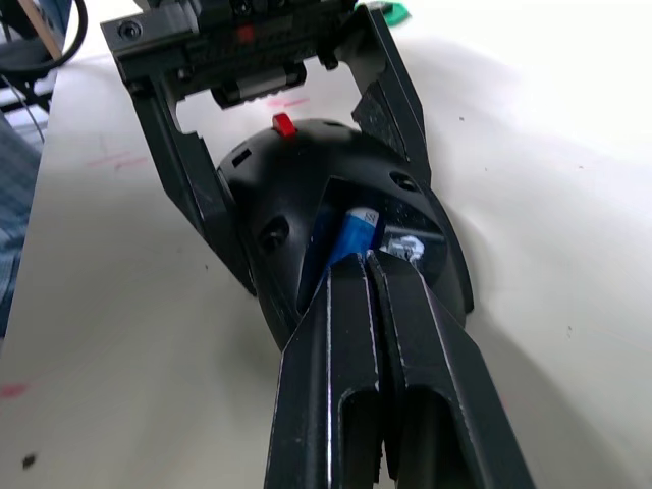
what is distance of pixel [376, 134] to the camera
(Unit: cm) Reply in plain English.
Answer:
It's about 14.8 centimetres away.
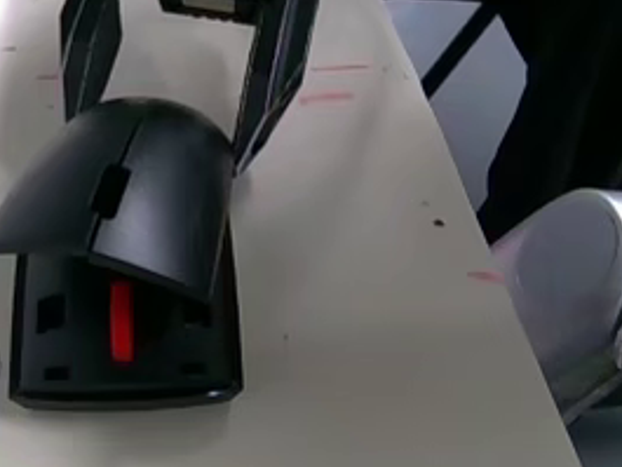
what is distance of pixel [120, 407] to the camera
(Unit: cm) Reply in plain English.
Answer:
It's about 22.6 centimetres away.
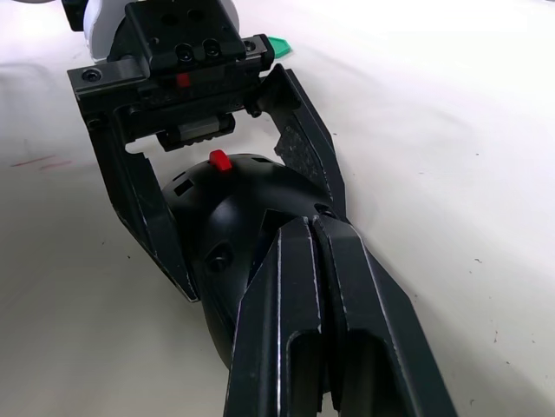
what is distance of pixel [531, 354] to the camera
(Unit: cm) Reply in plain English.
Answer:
It's about 11.0 centimetres away.
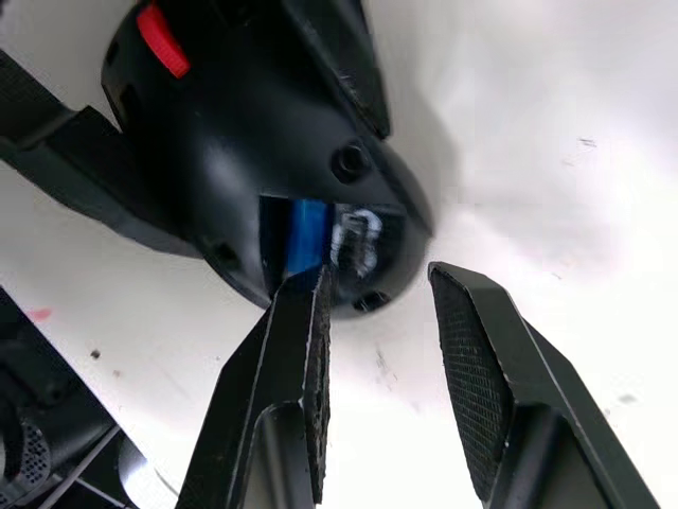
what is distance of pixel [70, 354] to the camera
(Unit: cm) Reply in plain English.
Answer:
It's about 16.0 centimetres away.
